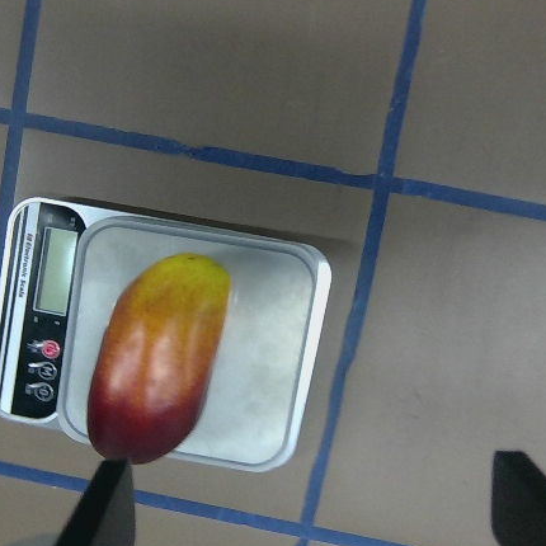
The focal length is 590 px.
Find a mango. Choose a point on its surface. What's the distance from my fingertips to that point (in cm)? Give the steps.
Where the fingertips would meet: at (308, 468), depth: about 16.0 cm
Mango: at (166, 321), depth: about 30.6 cm
Ahead = object depth - fingertip depth = 30.6 - 16.0 = 14.6 cm
Right of the fingertips: about -6.2 cm
Down from the fingertips: about -2.4 cm
Total distance = sqrt(ahead^2 + right^2 + down^2) = sqrt(14.6^2 + (-6.2)^2 + (-2.4)^2) = 16.0 cm
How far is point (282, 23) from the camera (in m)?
0.369
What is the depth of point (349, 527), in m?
0.400
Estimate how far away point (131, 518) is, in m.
0.146
